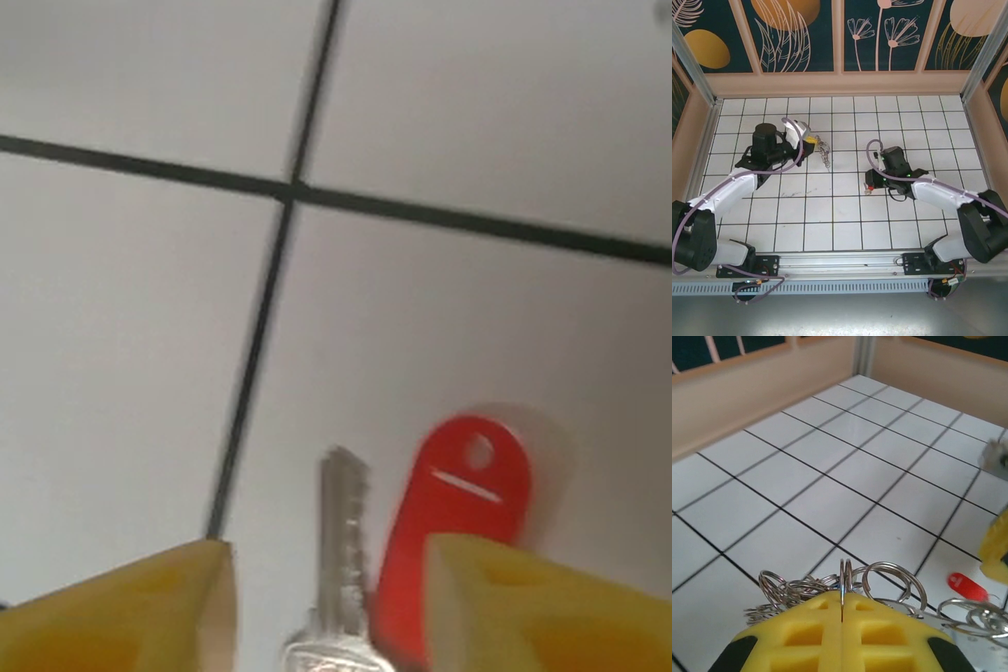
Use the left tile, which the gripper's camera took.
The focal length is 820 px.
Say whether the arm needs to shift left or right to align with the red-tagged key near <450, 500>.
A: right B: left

A

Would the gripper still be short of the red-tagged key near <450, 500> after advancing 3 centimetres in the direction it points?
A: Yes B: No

A

